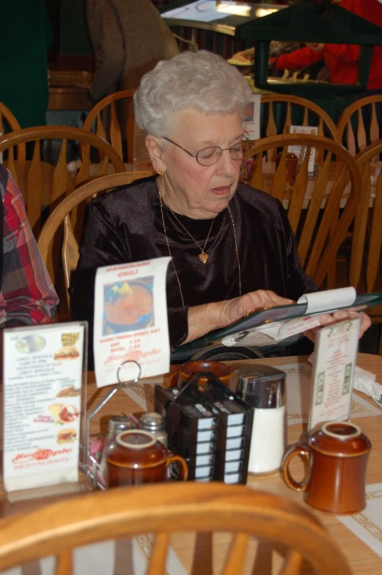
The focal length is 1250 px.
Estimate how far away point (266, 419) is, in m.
1.622
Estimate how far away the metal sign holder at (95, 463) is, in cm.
155.8
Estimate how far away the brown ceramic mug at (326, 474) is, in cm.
154.7
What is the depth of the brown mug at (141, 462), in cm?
146.7
